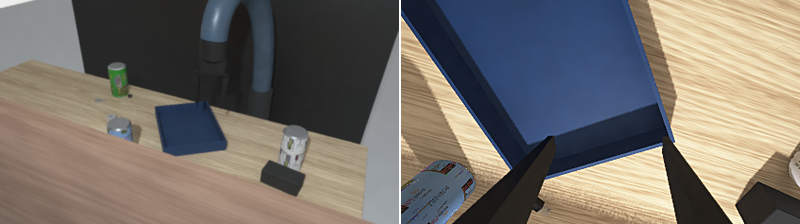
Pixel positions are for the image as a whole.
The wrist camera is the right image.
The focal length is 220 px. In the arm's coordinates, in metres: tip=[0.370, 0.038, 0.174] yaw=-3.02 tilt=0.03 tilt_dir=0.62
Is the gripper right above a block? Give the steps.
Block: pixel (787, 221)
Going straight down, the gripper lands at: (618, 86)
Gap right in the picture ≈ 0.199 m
Gap up in the picture ≈ -0.150 m
Picture right, in the arm's axes = (cos(yaw), sin(yaw)) = (cos(-3.02), sin(-3.02)) = (-0.993, -0.121)
Picture up, in the arm's axes = (-sin(yaw), cos(yaw)) = (0.121, -0.993)
Move = gap right × picture right + gap up × picture up = 0.199 × (-0.993, -0.121) + (-0.150) × (0.121, -0.993) = (-0.216, 0.125) m
Target = tip + move = (0.370, 0.038) + (-0.216, 0.125) = (0.154, 0.163) m
Length of the move = √((-0.216)² + 0.125²) = 0.250 m
Lined up (within 0.02 m)? 0.250 ≥ 0.02, so no
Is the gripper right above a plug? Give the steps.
Plug: pixel (542, 207)
Going straight down, the gripper lands at: (618, 86)
Gap right in the picture ≈ -0.108 m
Gap up in the picture ≈ -0.179 m
Picture right, in the arm's axes = (cos(yaw), sin(yaw)) = (cos(-3.02), sin(-3.02)) = (-0.993, -0.121)
Picture up, in the arm's axes = (-sin(yaw), cos(yaw)) = (0.121, -0.993)
Move = gap right × picture right + gap up × picture up = -0.108 × (-0.993, -0.121) + (-0.179) × (0.121, -0.993) = (0.086, 0.191) m
Target = tip + move = (0.370, 0.038) + (0.086, 0.191) = (0.456, 0.229) m
Length of the move = √(0.086² + 0.191²) = 0.209 m
Lined up (within 0.02 m)? 0.209 ≥ 0.02, so no
